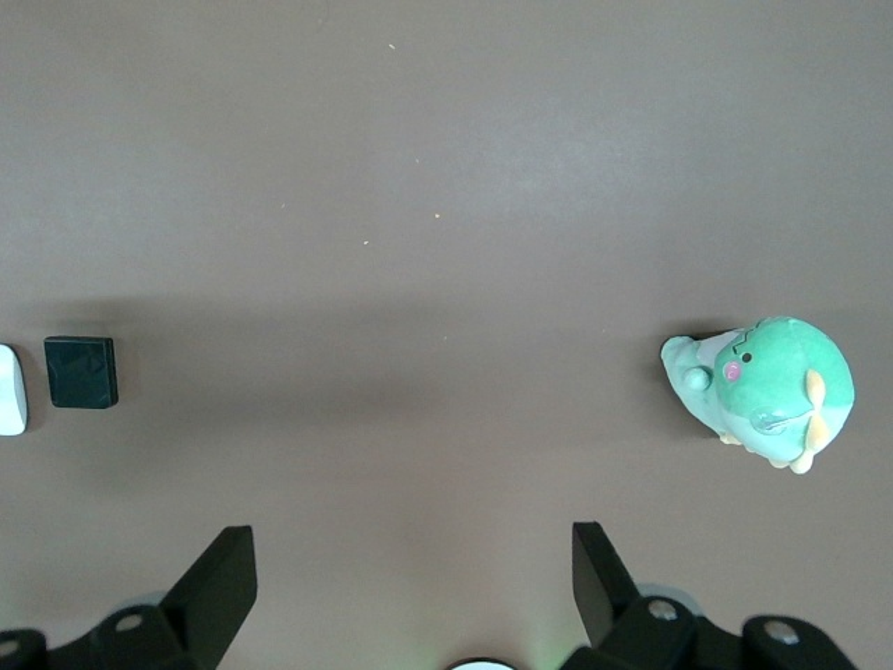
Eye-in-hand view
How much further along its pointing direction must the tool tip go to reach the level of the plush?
0.275 meters.
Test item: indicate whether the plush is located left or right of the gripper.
Right.
